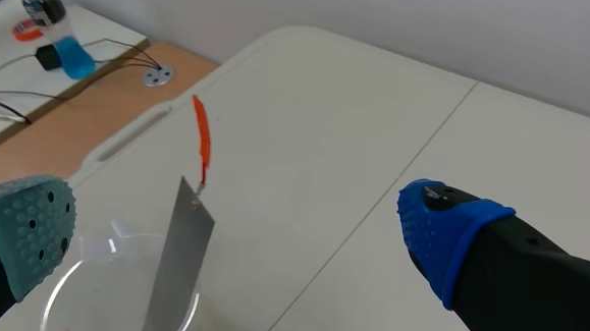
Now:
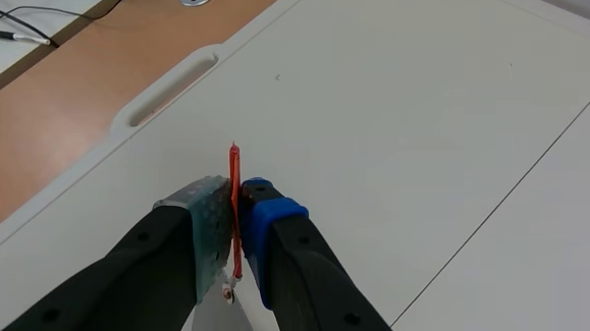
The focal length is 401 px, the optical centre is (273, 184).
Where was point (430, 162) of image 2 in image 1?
[338, 170]
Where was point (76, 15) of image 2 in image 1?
[50, 97]
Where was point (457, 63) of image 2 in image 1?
[355, 102]
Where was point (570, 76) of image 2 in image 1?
[436, 106]
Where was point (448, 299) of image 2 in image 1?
[355, 265]
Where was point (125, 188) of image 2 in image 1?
[93, 208]
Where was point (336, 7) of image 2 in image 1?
[265, 70]
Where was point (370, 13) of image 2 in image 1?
[290, 73]
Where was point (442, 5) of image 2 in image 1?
[344, 65]
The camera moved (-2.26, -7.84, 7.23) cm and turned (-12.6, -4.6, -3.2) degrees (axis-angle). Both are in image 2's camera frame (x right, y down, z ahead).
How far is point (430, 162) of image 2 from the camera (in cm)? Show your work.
Same point in image 1: (338, 170)
Lens distortion: small
Without the rotation = (338, 170) rotated by (12.6, 4.6, 3.2) degrees = (378, 83)
Shift in y = 83 - 162 = -79 px
Pixels from centre = 83 - 184 = -101 px
Depth = (focal length * move down - pixels from centre * move ahead) / shift = (401 * (-7.84) - (-101) * 7.23) / (-79) = (-3143.84 - (-730.23)) / (-79) = -2413.61 / (-79) = 30.6 cm
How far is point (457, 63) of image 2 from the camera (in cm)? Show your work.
Same point in image 1: (355, 102)
Lens distortion: small
Without the rotation = (355, 102) rotated by (12.6, 4.6, 3.2) degrees = (404, 8)
Shift in y = 8 - 63 = -55 px
Pixels from centre = 8 - 184 = -176 px
Depth = (focal length * move down - pixels from centre * move ahead) / shift = (401 * (-7.84) - (-176) * 7.23) / (-55) = (-3143.84 - (-1272.48)) / (-55) = -1871.36 / (-55) = 34.0 cm
